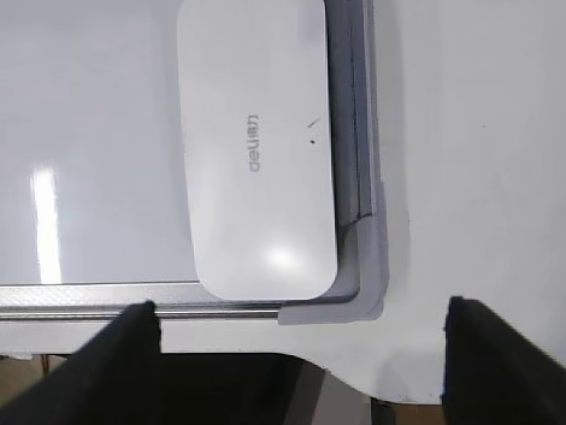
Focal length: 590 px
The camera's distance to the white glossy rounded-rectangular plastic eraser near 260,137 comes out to 23.6 cm.
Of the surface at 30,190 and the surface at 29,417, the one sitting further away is the surface at 30,190.
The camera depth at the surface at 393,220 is 27.3 cm.
